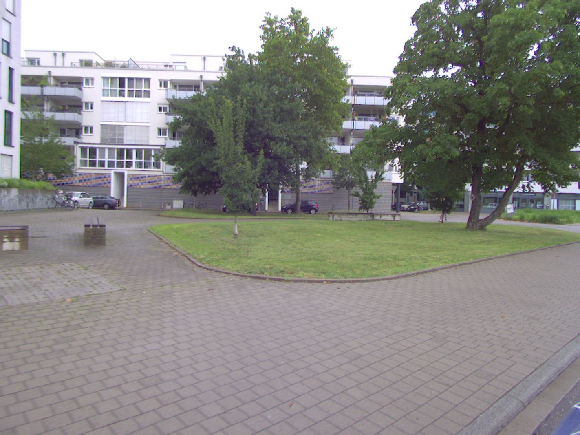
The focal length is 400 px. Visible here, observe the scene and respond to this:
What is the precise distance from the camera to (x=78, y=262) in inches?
307

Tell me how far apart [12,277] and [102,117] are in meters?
45.3

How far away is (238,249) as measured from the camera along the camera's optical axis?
32.1 feet

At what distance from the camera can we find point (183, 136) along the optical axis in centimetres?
2953

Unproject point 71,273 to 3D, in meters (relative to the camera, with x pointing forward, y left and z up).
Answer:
(6.87, 3.83, -0.94)

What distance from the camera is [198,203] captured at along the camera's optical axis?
45.9m

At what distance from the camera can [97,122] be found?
46210 mm

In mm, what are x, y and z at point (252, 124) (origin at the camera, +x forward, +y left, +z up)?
(25697, 2386, 5733)

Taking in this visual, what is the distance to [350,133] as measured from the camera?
47.8 m

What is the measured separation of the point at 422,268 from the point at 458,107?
11977 millimetres

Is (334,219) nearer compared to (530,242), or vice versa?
(530,242)

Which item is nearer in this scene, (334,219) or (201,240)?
(201,240)

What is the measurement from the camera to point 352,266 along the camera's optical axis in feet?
26.9

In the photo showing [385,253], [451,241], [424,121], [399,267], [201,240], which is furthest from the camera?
[424,121]

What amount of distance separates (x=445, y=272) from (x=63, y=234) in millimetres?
10810

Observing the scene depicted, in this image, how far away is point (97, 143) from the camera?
147 ft

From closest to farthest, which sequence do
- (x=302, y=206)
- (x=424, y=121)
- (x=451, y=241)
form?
1. (x=451, y=241)
2. (x=424, y=121)
3. (x=302, y=206)

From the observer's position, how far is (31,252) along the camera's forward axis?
852cm

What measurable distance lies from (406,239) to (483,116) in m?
8.47

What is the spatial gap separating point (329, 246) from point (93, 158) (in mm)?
46671

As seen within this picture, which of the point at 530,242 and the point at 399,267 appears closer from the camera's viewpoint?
the point at 399,267

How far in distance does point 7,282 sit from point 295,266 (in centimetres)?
478

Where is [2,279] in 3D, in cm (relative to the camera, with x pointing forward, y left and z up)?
(619, 460, -95)
